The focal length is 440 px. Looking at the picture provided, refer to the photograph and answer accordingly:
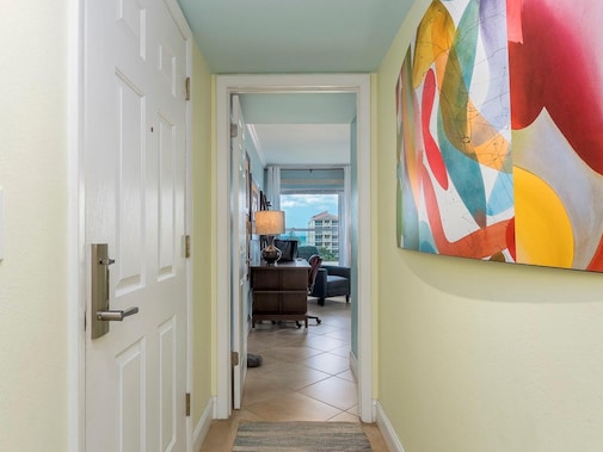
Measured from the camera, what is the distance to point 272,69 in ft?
8.89

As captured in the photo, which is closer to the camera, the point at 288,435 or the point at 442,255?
the point at 442,255

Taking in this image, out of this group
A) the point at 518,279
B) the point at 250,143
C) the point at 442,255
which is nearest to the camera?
the point at 518,279

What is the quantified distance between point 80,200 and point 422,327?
138 cm

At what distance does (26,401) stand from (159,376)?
0.84 m

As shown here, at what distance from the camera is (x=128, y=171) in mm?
1352

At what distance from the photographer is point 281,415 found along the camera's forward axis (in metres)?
2.83

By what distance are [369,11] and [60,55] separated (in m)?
1.44

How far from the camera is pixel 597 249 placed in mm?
771

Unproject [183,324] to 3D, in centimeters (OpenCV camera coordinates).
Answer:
(-55, 46, 204)

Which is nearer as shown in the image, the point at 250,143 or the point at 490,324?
the point at 490,324

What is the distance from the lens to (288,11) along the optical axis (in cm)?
197

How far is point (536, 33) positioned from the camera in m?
0.93

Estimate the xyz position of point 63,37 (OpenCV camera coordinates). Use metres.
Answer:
(-0.55, -0.43, 0.99)

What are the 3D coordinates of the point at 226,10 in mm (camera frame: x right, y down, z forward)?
(-337, -968, 1957)

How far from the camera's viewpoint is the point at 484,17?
115 cm

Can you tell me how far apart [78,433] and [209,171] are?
1853 millimetres

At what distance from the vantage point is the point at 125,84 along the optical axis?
1.33 m

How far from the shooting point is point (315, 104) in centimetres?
358

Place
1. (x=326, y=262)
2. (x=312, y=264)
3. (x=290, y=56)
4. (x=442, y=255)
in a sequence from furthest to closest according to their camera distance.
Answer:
(x=326, y=262), (x=312, y=264), (x=290, y=56), (x=442, y=255)

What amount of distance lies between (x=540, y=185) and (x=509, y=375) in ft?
1.66

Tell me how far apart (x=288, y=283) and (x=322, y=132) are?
2052mm
